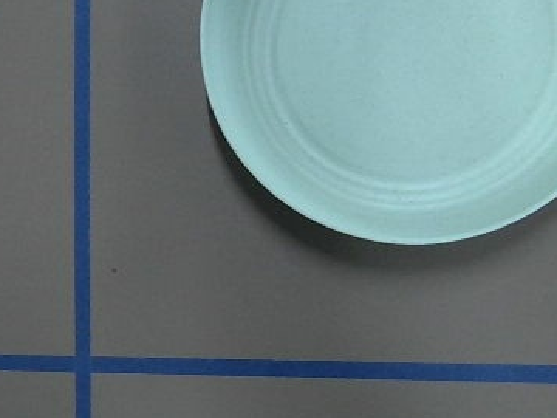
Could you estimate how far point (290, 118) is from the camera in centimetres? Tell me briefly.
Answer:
About 42.0 cm from the camera.
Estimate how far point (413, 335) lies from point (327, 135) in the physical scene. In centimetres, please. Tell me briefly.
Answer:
They're about 12.4 cm apart.
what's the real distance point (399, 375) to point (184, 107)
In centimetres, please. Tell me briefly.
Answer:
Roughly 20.3 cm.
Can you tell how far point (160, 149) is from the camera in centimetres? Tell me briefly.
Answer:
Roughly 43.5 cm from the viewpoint.
